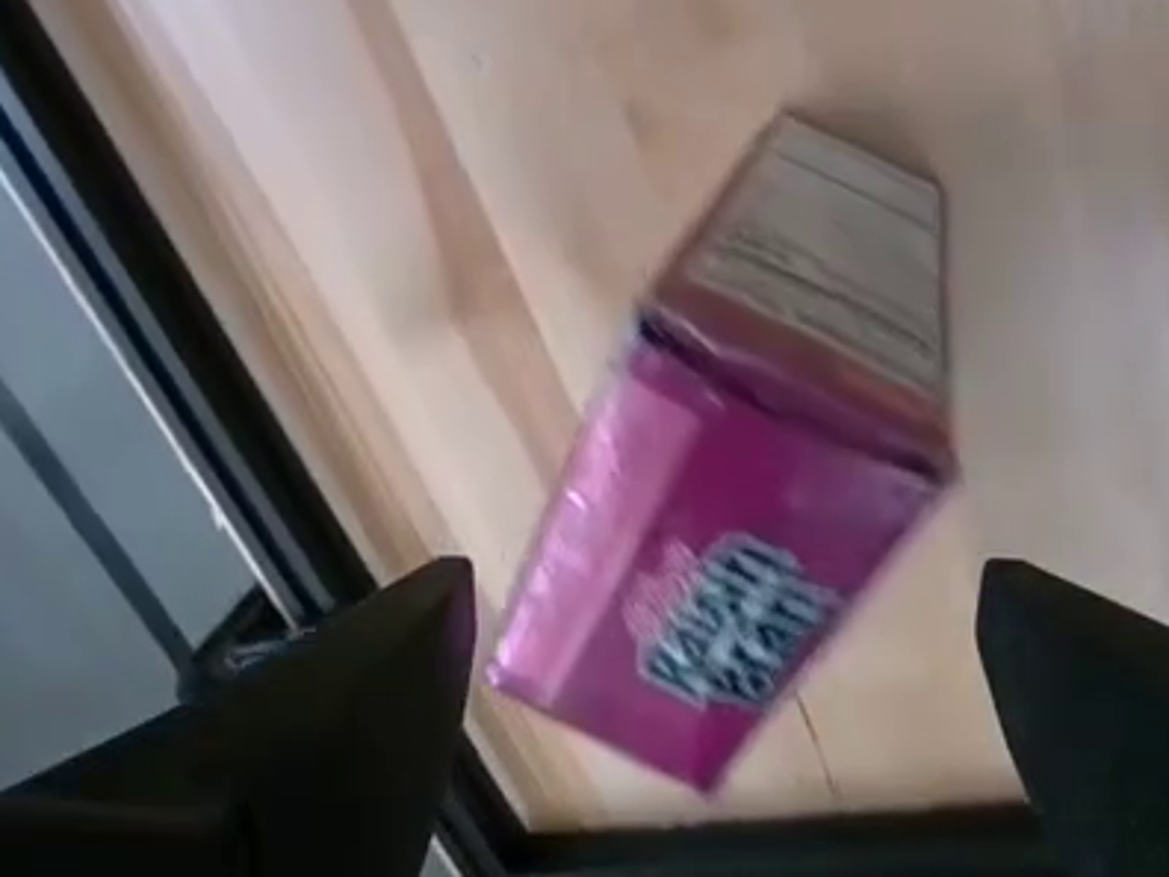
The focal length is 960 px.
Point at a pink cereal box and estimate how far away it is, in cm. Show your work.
Pixel: (736, 532)
Edge pixels: (609, 378), (911, 533)
Span in pixels = √((911 - 609)² + (533 - 378)²) = 339 px
Real span ≈ 4.1 cm
Distance = focal length × real span / span in pixels = 960 × 4.1 / 339 = 11.6 cm
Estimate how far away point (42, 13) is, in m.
0.246
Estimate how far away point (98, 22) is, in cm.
24.4
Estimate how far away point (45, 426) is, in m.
1.401
